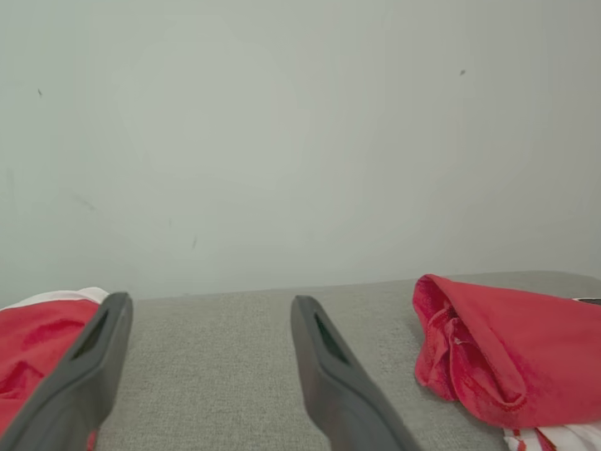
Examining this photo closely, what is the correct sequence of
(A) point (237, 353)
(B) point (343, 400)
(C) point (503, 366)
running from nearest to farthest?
1. (B) point (343, 400)
2. (C) point (503, 366)
3. (A) point (237, 353)

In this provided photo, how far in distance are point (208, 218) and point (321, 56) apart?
0.263 meters

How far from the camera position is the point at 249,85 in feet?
1.859

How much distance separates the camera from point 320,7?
55.3cm

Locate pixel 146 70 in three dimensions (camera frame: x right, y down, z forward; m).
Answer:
(-0.210, -0.212, 0.548)

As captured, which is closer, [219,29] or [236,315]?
[236,315]

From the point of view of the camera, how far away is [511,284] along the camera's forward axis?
0.464 metres

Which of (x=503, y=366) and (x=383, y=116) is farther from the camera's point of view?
(x=383, y=116)

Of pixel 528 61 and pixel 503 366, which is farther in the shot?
pixel 528 61

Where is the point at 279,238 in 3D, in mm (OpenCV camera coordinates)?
(-36, 20, 627)

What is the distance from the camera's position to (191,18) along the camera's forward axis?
54.0 cm

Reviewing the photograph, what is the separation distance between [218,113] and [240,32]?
0.101 m

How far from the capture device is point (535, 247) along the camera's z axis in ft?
2.187

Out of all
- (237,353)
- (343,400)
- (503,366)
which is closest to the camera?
(343,400)

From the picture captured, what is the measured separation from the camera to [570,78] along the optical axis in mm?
602

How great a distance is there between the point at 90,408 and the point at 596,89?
0.706 metres

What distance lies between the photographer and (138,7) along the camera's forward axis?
0.529 m

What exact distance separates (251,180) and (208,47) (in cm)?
18.1

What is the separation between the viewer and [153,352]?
0.313m

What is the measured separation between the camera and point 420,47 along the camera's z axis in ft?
1.888

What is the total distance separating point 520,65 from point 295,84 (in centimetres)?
27.9

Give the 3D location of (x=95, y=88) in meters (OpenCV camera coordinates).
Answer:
(-0.285, -0.194, 0.546)

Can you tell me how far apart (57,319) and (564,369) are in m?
0.323
